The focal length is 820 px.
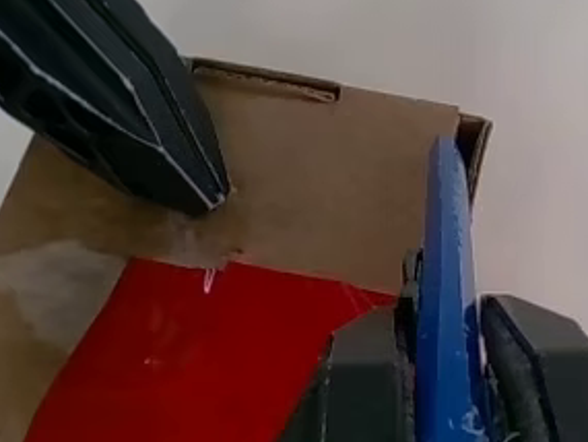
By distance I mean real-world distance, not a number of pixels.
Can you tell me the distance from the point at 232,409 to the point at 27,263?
4.7 centimetres

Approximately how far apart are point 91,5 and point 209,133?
2.9 cm

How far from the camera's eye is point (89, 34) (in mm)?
144

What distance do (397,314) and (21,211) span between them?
9.2 cm

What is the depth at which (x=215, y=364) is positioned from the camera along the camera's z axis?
0.139 metres

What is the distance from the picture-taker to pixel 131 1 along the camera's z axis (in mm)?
156

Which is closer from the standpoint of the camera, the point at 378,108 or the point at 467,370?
the point at 467,370

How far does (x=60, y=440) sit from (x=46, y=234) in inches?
1.59

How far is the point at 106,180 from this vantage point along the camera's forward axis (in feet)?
0.519

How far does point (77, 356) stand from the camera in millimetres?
141

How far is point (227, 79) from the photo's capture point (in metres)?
0.170

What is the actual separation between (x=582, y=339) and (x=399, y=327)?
0.020 metres

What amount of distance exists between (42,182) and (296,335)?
0.058m

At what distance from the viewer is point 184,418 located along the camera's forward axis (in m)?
0.133

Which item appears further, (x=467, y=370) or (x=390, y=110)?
(x=390, y=110)

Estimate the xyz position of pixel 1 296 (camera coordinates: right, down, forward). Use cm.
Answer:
(-5.0, 1.3, 14.8)

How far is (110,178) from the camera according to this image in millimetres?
156

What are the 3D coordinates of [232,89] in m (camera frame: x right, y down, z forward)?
(-0.012, -0.026, 0.169)

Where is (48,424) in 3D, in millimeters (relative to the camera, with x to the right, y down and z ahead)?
(-38, 32, 133)

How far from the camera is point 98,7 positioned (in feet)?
0.492
